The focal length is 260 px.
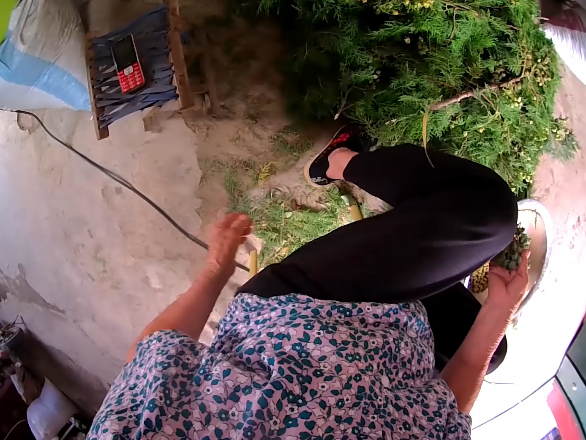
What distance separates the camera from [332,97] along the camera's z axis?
20.85 inches

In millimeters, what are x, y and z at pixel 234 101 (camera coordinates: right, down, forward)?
(-152, -323, 637)

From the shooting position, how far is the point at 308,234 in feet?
2.382

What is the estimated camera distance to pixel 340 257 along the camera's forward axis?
323 millimetres

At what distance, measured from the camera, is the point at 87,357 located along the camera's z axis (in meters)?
1.019

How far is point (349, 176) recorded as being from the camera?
0.497 meters

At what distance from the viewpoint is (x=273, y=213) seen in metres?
0.717

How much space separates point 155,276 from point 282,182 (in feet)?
1.789

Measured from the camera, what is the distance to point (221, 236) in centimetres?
42.8

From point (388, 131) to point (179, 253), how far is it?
2.292 ft

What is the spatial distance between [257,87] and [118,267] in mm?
780

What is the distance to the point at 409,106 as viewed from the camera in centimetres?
52.8

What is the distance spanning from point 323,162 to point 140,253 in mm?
665

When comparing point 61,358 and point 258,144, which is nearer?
point 258,144

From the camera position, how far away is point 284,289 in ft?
0.966

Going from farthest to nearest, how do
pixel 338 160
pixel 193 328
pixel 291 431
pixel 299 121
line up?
1. pixel 299 121
2. pixel 338 160
3. pixel 193 328
4. pixel 291 431

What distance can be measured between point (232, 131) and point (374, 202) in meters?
0.438

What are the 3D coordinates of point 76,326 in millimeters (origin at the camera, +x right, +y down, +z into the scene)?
(-1110, 554, 910)

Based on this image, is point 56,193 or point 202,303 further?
point 56,193

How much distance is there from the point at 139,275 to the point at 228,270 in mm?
589

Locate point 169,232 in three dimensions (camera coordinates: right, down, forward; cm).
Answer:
(-38.3, 3.8, 74.4)

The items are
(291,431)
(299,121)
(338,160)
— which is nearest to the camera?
(291,431)
